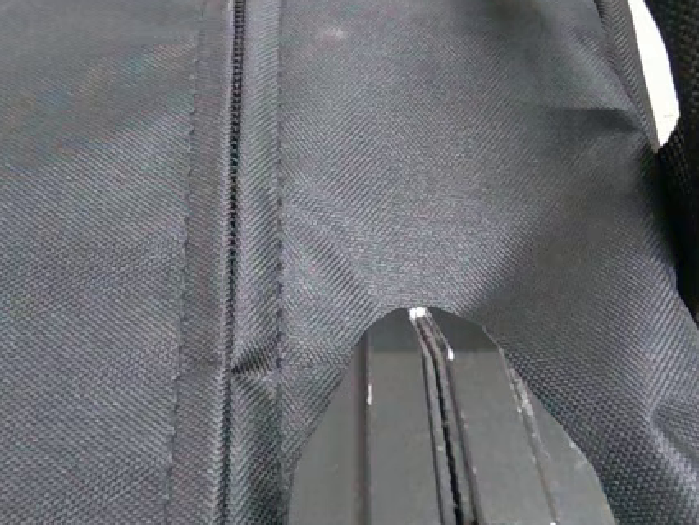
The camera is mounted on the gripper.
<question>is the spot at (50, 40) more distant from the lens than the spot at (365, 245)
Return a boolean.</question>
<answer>true</answer>
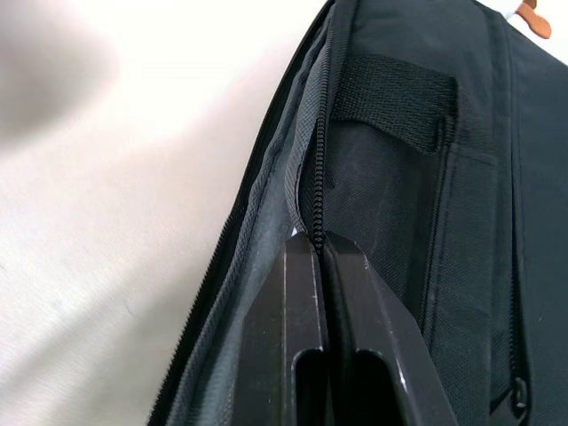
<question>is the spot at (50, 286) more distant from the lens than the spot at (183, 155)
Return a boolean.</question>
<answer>false</answer>
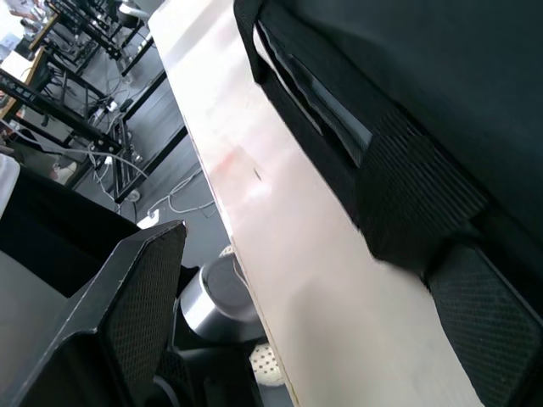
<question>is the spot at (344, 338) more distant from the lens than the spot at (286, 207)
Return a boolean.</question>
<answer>false</answer>
